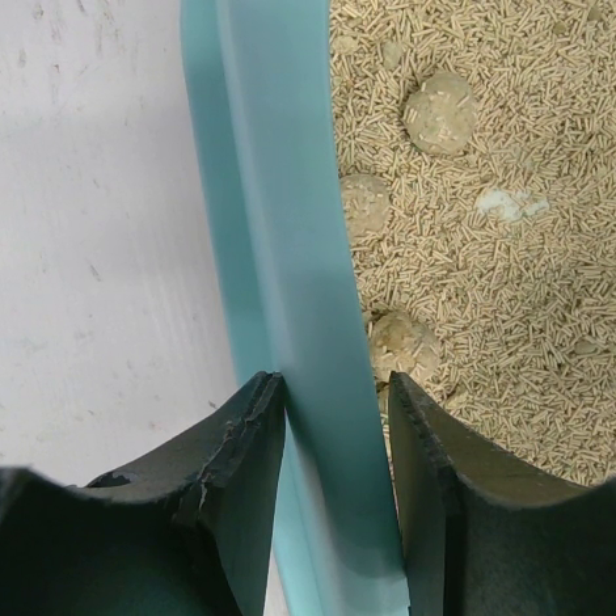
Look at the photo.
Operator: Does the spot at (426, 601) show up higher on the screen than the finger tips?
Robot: No.
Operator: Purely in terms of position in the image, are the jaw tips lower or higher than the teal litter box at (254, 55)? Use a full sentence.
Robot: The jaw tips are lower in the image.
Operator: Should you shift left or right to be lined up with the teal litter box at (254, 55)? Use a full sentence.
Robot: Relative to my fingers, the teal litter box at (254, 55) is on my left.
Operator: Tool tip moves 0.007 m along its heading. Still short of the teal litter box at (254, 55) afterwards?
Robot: yes
